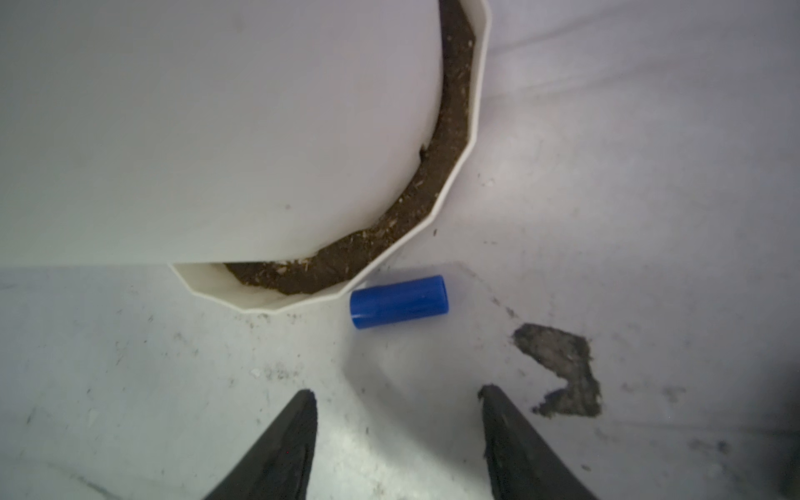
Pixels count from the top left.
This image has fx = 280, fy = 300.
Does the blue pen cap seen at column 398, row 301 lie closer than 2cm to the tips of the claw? No
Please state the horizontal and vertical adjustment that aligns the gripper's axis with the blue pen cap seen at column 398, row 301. Right by 0.2cm / up by 2.6cm
